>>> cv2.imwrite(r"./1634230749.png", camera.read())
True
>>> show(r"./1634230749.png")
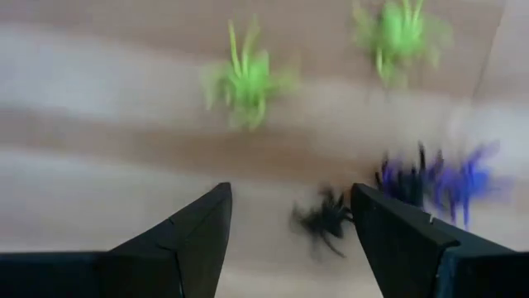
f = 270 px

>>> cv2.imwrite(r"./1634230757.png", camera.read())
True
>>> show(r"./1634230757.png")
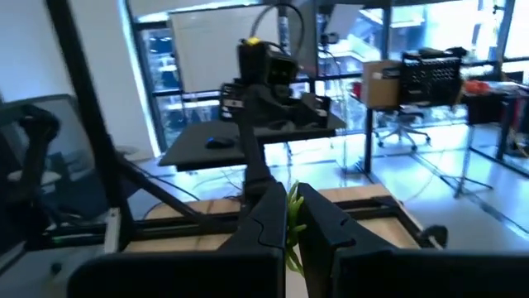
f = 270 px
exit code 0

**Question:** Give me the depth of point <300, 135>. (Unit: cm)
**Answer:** 108.6 cm

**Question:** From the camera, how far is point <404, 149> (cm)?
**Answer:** 323.2 cm

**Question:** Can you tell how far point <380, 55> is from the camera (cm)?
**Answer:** 328.6 cm

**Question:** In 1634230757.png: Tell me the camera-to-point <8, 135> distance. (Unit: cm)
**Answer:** 144.8 cm

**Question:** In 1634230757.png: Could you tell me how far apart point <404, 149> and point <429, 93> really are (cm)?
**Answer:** 127.1 cm

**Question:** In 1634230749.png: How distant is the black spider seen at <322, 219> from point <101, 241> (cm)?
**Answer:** 9.3 cm

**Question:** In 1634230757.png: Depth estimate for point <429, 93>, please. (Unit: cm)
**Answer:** 210.2 cm

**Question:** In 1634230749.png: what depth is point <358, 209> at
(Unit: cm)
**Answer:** 9.8 cm

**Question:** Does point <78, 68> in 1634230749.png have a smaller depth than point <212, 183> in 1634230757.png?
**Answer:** Yep

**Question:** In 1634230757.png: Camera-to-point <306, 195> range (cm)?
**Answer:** 9.2 cm

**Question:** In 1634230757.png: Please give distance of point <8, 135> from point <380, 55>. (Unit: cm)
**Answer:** 351.1 cm

